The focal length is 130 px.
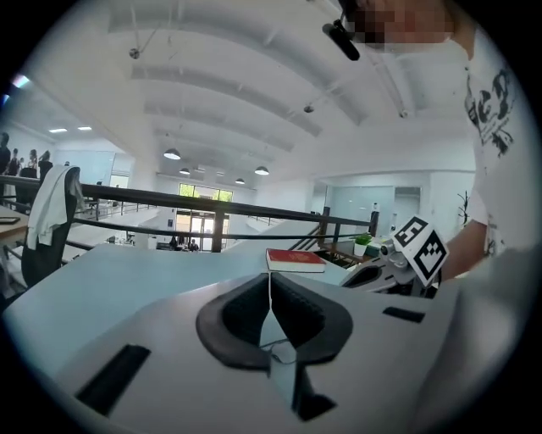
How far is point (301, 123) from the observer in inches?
137.60

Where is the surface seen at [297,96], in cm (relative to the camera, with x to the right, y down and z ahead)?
(67.4, -291.3, 249.3)

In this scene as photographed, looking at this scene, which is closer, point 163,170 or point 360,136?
point 360,136

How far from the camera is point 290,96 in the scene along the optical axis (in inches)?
100.22

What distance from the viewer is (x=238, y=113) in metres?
3.28

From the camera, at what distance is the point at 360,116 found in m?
2.58

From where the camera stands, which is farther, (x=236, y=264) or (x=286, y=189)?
(x=286, y=189)

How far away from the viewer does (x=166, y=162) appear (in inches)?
185.77

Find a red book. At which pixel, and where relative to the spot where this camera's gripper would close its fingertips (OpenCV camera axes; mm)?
[295, 260], offset (111, 172, 463)

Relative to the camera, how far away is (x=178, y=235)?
743 millimetres

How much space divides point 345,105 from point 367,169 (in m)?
1.69

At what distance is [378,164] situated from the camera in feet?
8.11

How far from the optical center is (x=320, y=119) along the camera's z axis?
3.15 m

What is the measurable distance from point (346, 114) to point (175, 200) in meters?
3.93

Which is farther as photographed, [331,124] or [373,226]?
[331,124]

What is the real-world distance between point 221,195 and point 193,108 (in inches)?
155.47

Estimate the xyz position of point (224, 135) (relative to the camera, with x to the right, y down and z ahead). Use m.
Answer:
(-1.714, -2.912, 4.211)

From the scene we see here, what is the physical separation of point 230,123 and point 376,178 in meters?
5.28
